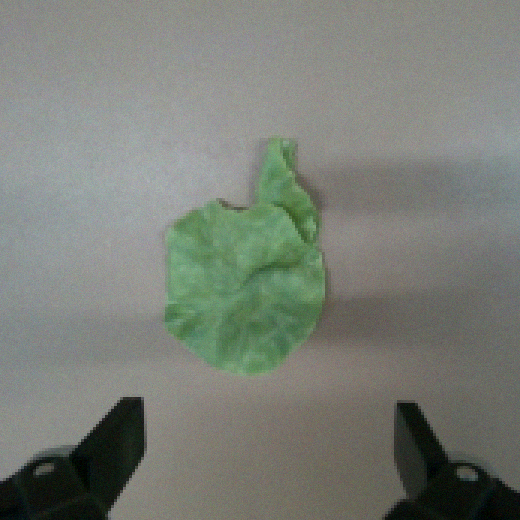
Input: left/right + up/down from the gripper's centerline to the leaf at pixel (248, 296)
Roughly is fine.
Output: Left by 2 cm, up by 3 cm
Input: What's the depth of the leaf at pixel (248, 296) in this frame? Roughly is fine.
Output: 28 cm
